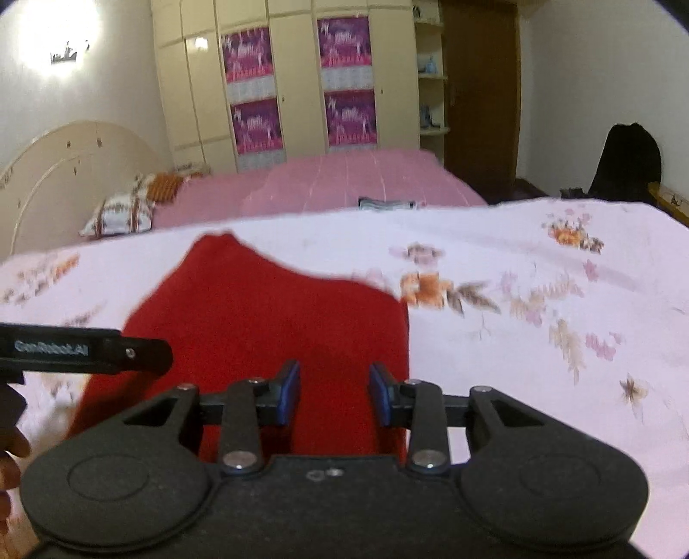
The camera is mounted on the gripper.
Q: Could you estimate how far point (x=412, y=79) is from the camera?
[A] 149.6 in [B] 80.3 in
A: B
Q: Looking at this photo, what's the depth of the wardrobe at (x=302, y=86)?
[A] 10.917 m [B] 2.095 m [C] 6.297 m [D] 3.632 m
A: B
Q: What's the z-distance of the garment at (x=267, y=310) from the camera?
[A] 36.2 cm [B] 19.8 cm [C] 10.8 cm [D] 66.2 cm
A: B
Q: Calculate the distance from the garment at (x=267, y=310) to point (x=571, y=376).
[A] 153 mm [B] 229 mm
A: B
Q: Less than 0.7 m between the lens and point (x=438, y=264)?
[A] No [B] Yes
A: B
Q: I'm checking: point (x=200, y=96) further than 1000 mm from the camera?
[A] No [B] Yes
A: B
